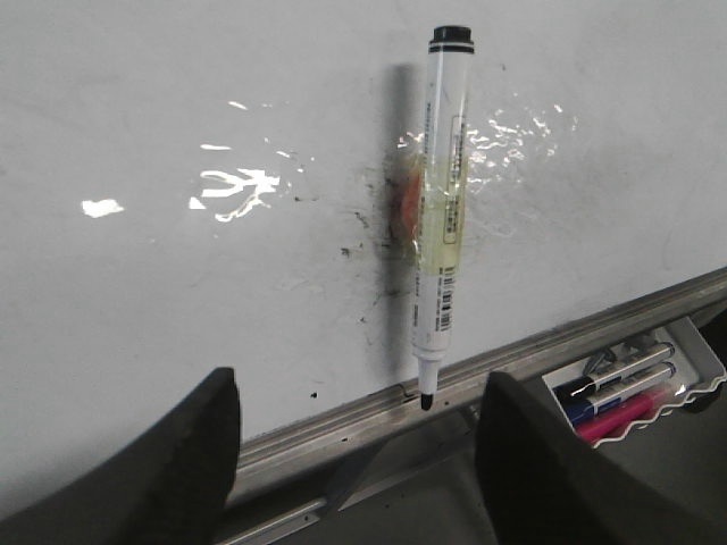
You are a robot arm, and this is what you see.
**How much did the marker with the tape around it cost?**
I can't tell what it cost from the photo.

**Is 4 cm more than the distance from the fingertips to the whiteboard at (170,284)? Yes or no?**
No

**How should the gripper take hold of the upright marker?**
Grip it gently around its barrel, keeping clear of the black tip, and pull carefully in case the tape is holding it in place.

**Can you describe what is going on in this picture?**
A white marker with a black tip points downward in front of a shiny, smudged white surface, with clear yellowish tape wrapped around its middle. Two dark gripper fingers reach in from the bottom of the view. At the lower right, a light-coloured tray holds a few more pens, including a pink one.

